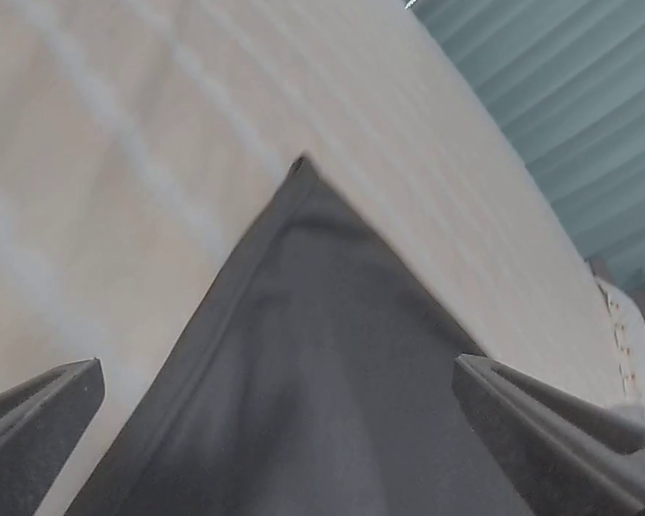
how far away is pixel (208,423) from the camera in this shot
[1] 2.0 inches
[2] 5.5 inches
[3] 3.3 inches
Answer:
2
how far away is pixel (35,11) from the camera in this shot
[1] 3.2 inches
[2] 5.3 inches
Answer:
2
how far away is pixel (333,12) from the camera in this shot
[1] 80.1 inches
[2] 17.6 inches
[3] 37.5 inches
[4] 8.2 inches
Answer:
2
how far away is pixel (23,235) from the camera in this shot
[1] 7.9 inches
[2] 4.5 inches
[3] 13.8 inches
Answer:
2
how far away is pixel (467,461) from the camera in this shot
[1] 16.4 inches
[2] 3.4 inches
[3] 9.7 inches
[4] 5.8 inches
Answer:
3
how far away is pixel (602,99) from the camera in this shot
[1] 46.7 inches
[2] 83.9 inches
[3] 150.7 inches
Answer:
1
Find the distance between pixel (35,11) and pixel (333,12).
[1] 16.1 inches
[2] 8.0 inches
Answer:
1
Compute the depth of pixel (511,213) in camera coordinates.
[1] 5.3 inches
[2] 25.6 inches
[3] 15.2 inches
[4] 9.0 inches
Answer:
2
